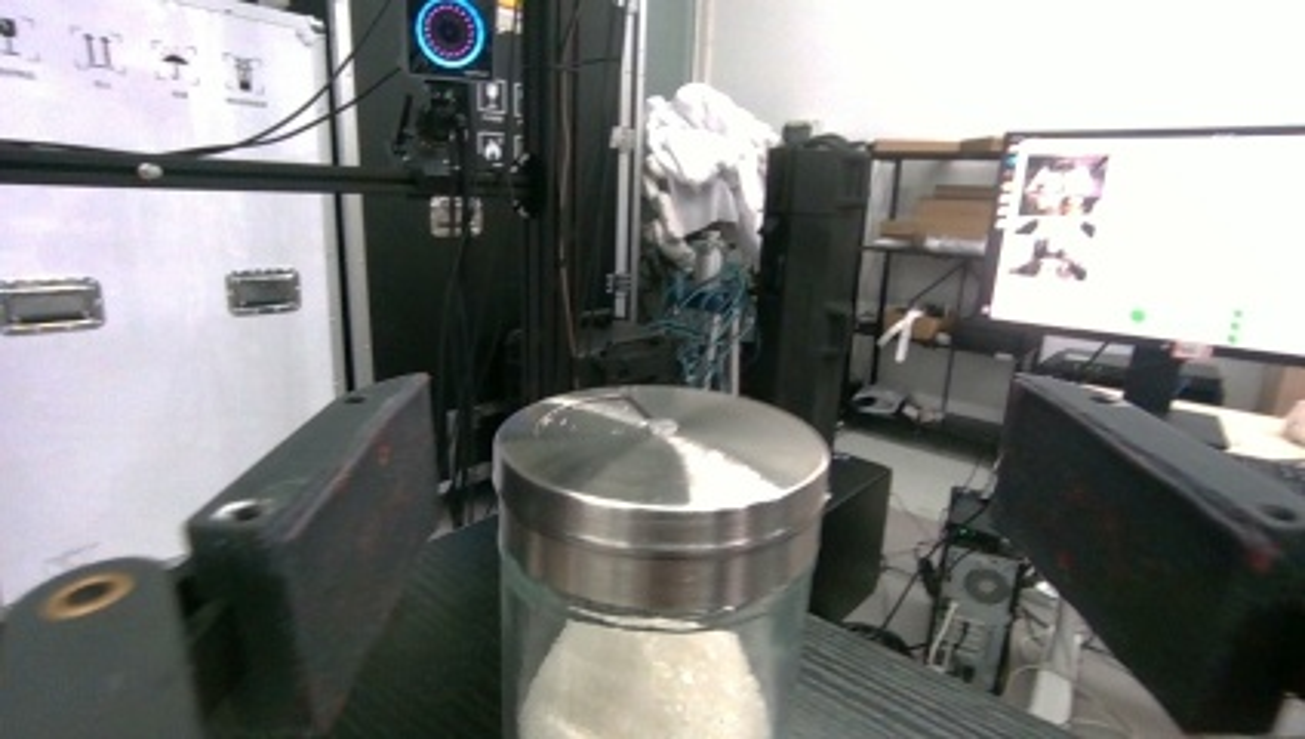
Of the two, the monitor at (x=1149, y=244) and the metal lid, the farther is the monitor.
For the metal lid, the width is 1.7 in.
